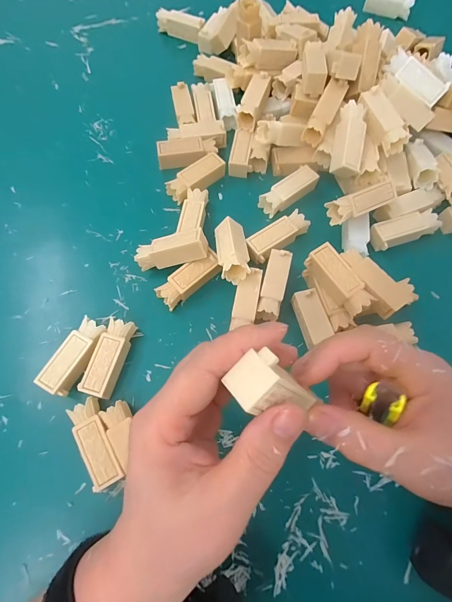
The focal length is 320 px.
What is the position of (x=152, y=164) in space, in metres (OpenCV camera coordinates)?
(-0.079, -0.146, 0.340)

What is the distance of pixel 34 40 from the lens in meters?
0.41

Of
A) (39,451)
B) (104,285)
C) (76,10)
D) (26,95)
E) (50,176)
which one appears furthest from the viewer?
(76,10)

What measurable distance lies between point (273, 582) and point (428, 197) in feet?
1.12

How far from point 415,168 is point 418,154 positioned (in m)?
0.02

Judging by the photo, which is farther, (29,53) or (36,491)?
(29,53)

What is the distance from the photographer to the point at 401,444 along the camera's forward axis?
0.15 meters

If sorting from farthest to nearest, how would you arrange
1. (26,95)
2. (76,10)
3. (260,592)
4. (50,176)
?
(76,10) > (26,95) > (50,176) > (260,592)

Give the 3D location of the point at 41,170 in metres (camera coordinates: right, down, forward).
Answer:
(-0.194, -0.137, 0.334)

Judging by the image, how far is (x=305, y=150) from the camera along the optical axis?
316 mm

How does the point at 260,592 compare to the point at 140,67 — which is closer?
the point at 260,592

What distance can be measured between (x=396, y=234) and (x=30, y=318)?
1.100 ft

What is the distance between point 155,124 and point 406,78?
25.9 cm

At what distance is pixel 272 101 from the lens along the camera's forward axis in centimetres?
35.0

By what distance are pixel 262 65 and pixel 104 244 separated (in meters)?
0.25

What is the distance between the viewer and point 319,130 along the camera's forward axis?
29.5 cm

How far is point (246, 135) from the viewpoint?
328 mm

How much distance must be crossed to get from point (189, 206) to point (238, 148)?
86 mm

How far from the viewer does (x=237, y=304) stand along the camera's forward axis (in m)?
0.26

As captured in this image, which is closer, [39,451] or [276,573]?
[276,573]

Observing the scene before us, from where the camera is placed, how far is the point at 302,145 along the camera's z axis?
314 millimetres

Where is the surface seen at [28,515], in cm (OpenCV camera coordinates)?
(-13.8, 15.1, 22.3)

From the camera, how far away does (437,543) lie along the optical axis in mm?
198
